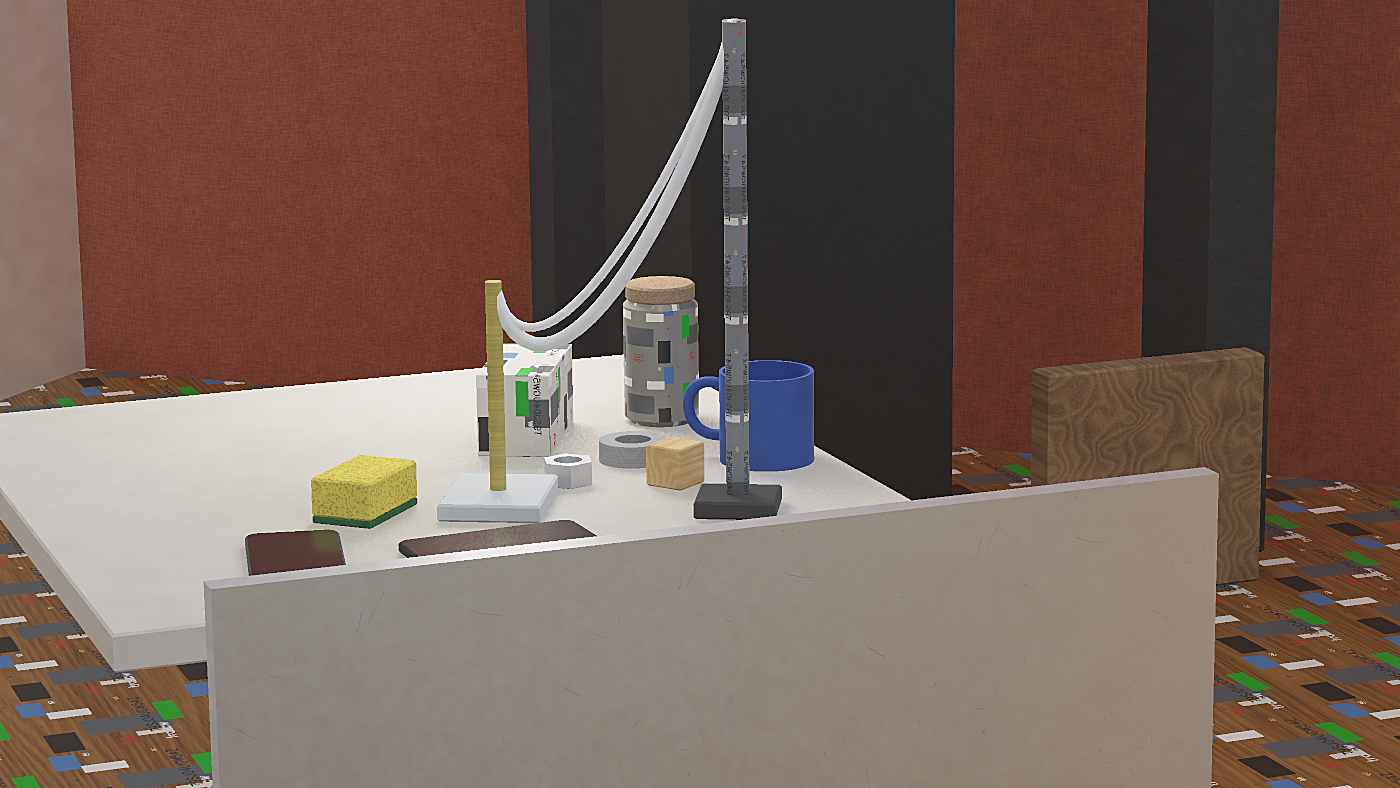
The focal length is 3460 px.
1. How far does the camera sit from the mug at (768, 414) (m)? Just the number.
2.99
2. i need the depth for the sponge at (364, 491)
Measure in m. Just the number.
2.83
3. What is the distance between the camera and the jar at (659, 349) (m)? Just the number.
3.14
